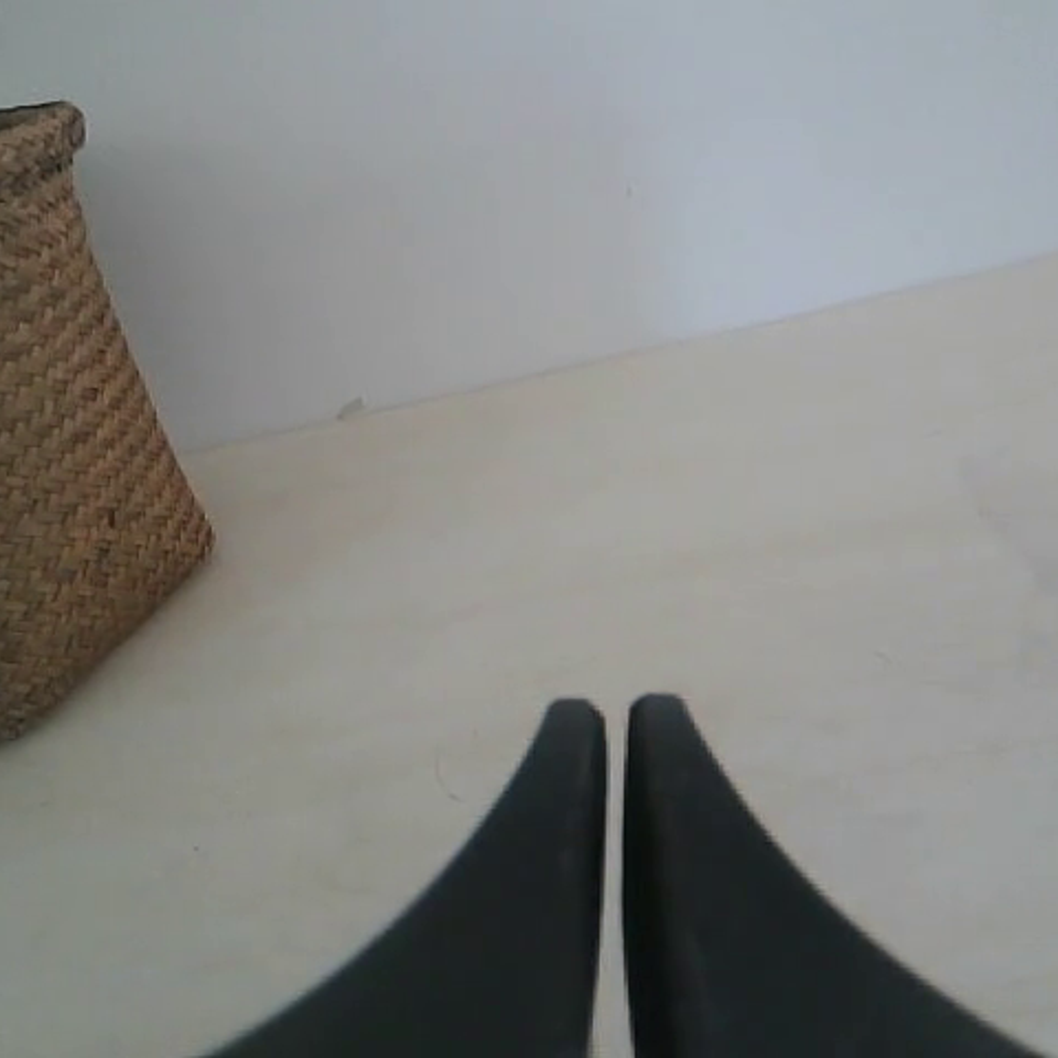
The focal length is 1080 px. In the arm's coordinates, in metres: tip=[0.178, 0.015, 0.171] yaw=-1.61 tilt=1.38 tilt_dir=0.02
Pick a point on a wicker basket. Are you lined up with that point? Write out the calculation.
Wicker basket: at (29, 422)
Spot straight below the gripper: below the image
Gap right in the image ≈ -0.278 m
Gap up in the image ≈ 0.332 m
Image right, in the arm's axes = (cos(yaw), sin(yaw)) = (cos(-1.61), sin(-1.61)) = (-0.039, -0.999)
Image up, in the arm's axes = (-sin(yaw), cos(yaw)) = (0.999, -0.039)
Move = gap right × image right + gap up × image up = -0.278 × (-0.039, -0.999) + 0.332 × (0.999, -0.039) = (0.343, 0.265) m
New position = tip + move = (0.178, 0.015) + (0.343, 0.265) = (0.521, 0.280) m
Length of the move = √(0.343² + 0.265²) = 0.433 m
Lined up (within 0.02 m)? 0.433 ≥ 0.02, so no
